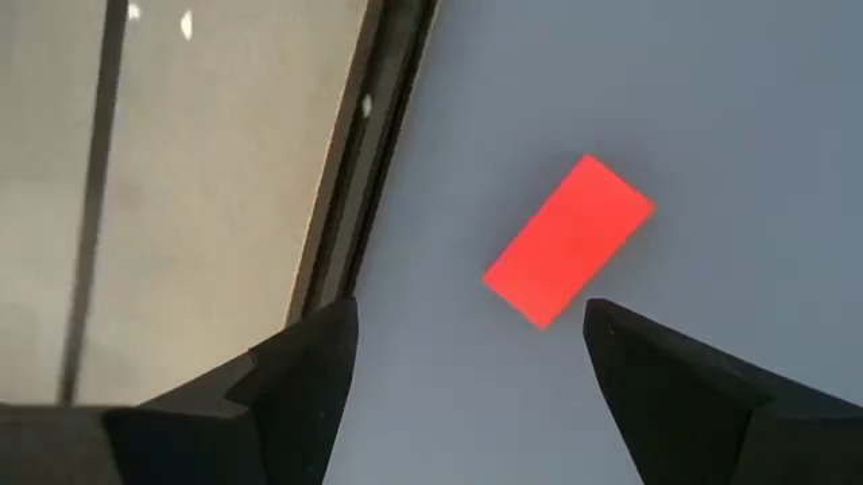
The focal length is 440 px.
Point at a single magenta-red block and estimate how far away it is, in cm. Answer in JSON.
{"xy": [569, 241], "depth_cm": 15.7}
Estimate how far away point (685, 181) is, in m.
0.166
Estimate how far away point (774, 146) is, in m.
0.157
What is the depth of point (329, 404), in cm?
8.5
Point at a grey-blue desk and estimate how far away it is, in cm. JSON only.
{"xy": [730, 109], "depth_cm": 15.9}
